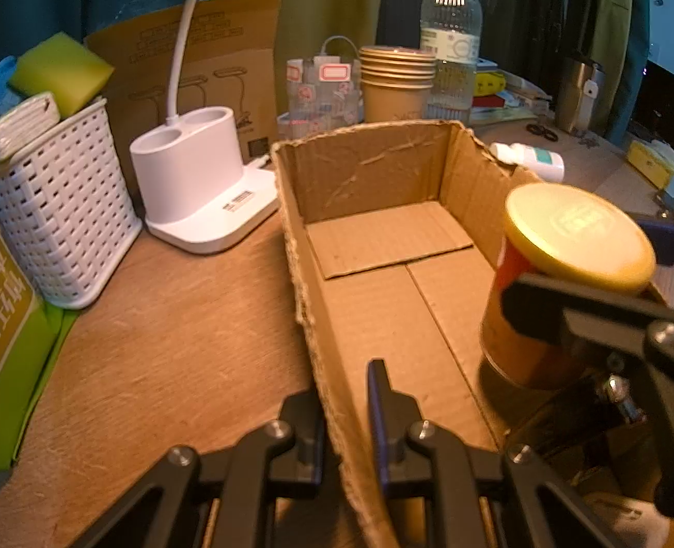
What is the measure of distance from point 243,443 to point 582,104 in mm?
638

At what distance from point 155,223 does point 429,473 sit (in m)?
0.231

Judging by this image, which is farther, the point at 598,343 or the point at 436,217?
the point at 436,217

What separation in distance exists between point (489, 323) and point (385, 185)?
0.133 m

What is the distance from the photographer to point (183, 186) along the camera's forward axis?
0.650 feet

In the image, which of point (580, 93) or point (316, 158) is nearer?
point (316, 158)

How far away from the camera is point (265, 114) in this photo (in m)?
0.267

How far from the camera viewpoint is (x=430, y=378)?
136mm

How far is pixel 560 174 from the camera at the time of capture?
242 millimetres

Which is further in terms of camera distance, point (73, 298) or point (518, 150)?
point (518, 150)

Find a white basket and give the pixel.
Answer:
(64, 205)

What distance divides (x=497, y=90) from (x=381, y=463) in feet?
1.822

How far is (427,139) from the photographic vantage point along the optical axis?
193mm

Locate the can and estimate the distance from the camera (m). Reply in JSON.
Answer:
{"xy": [512, 351], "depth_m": 0.093}

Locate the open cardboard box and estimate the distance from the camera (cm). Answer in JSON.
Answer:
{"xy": [369, 174], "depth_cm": 20.2}

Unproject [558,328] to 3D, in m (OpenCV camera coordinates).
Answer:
(0.058, 0.014, 0.067)

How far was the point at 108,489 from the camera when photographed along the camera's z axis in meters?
0.091

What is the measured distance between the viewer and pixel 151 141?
18.9 cm

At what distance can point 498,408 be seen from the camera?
0.399 feet

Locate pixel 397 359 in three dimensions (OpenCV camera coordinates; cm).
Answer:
(2.9, 4.0, 14.4)
